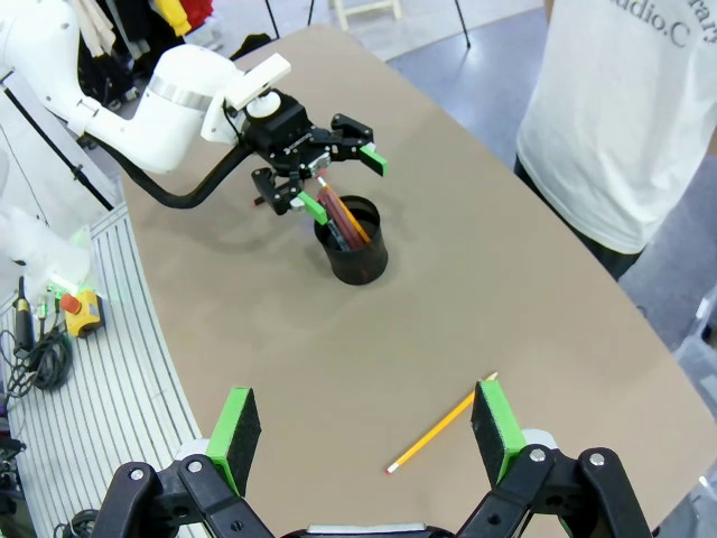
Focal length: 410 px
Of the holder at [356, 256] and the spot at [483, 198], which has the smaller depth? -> the holder at [356, 256]
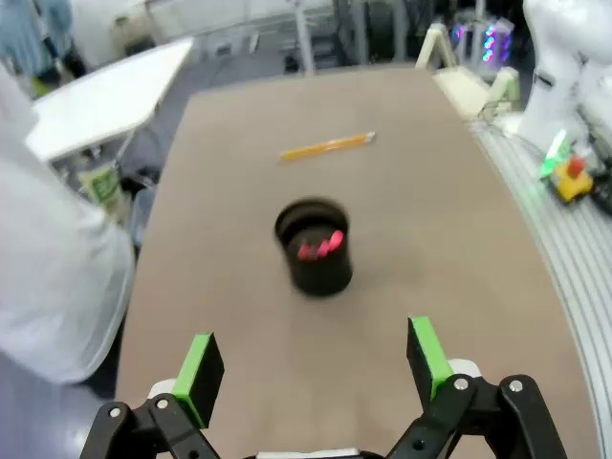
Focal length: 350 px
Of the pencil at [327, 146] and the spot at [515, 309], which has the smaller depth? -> the spot at [515, 309]
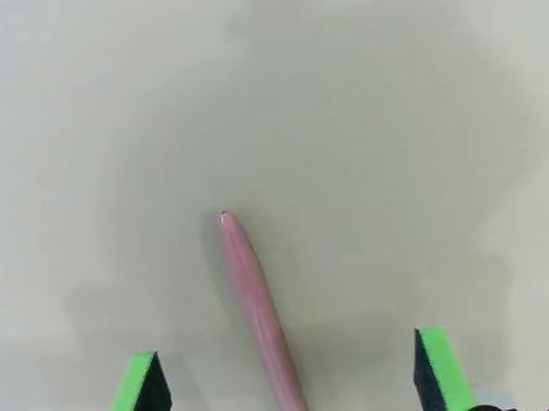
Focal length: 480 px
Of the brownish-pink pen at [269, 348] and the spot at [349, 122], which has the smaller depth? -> the spot at [349, 122]
